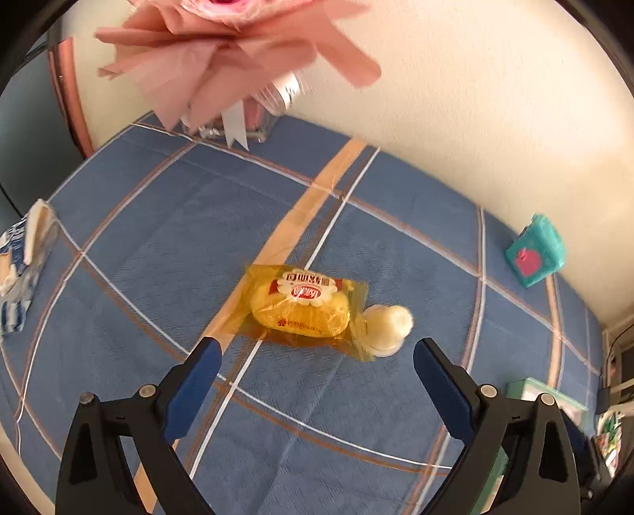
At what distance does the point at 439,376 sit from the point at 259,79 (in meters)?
0.24

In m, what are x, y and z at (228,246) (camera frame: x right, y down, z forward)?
(-0.082, -0.024, 0.220)

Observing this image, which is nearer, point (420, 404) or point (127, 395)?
point (127, 395)

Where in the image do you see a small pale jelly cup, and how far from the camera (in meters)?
[388,327], 0.176 meters

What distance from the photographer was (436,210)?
11.74 inches

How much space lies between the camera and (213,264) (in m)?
0.21

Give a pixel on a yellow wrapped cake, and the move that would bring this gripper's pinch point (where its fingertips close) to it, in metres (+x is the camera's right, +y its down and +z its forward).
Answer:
(303,311), offset (-0.008, -0.008, 0.034)

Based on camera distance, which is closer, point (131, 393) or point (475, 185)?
point (131, 393)

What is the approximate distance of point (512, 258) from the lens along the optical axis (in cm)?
28.0

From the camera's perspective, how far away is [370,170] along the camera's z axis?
0.31 meters

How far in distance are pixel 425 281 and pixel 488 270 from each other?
119mm

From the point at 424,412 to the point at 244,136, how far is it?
14.02 inches

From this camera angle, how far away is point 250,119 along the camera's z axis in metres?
0.28

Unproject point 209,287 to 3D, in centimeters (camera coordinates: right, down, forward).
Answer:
(-9.3, 1.3, 19.8)

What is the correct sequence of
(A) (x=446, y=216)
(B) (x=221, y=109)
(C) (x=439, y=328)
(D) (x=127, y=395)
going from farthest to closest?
(A) (x=446, y=216) → (C) (x=439, y=328) → (B) (x=221, y=109) → (D) (x=127, y=395)

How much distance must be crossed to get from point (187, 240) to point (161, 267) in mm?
37

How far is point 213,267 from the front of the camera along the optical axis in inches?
8.14

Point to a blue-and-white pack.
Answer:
(20, 269)

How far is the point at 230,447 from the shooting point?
14.2 centimetres

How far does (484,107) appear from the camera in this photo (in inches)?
9.43
